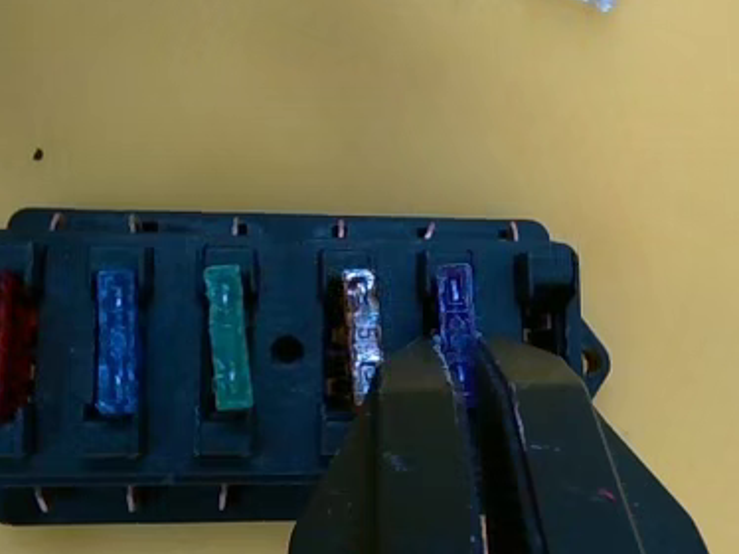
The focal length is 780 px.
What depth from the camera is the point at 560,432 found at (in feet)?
0.232

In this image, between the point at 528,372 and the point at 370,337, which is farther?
the point at 370,337

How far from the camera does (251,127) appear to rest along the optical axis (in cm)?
14.4

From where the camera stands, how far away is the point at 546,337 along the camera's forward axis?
121mm

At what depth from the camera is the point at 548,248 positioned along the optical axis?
122mm

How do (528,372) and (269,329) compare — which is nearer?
(528,372)

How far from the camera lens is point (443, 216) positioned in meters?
0.144

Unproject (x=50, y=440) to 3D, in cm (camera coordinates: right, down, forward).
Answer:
(-4.3, 2.2, 10.5)

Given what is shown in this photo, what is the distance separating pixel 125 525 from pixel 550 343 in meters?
0.074

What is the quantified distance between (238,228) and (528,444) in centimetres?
6.7

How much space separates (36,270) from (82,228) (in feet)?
0.055

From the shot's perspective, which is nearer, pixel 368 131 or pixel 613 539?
pixel 613 539

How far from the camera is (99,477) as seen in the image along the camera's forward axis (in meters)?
0.106

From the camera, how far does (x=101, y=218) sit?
0.123 m

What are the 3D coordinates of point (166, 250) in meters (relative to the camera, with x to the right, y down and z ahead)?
(-0.029, -0.004, 0.112)

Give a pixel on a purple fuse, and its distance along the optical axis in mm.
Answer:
(453,303), 114 mm

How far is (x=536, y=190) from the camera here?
14.7cm

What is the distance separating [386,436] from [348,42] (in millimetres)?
98
